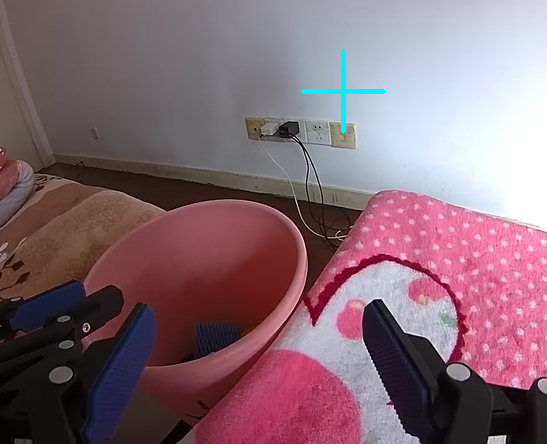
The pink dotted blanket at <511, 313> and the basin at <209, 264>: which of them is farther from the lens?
The basin, it's more distant.
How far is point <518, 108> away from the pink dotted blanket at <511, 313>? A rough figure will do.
About 76 centimeters apart.
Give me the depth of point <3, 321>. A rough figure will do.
The depth is 14 centimeters.
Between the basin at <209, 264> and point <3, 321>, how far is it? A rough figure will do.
Roughly 27 centimeters.
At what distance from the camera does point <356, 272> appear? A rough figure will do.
Roughly 27 centimeters from the viewpoint.
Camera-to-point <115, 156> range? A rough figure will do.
It's roughly 197 centimeters from the lens.
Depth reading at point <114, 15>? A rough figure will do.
I'd say 124 centimeters.
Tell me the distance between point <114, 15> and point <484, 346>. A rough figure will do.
Close to 174 centimeters.
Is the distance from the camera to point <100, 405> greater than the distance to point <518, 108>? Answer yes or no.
no
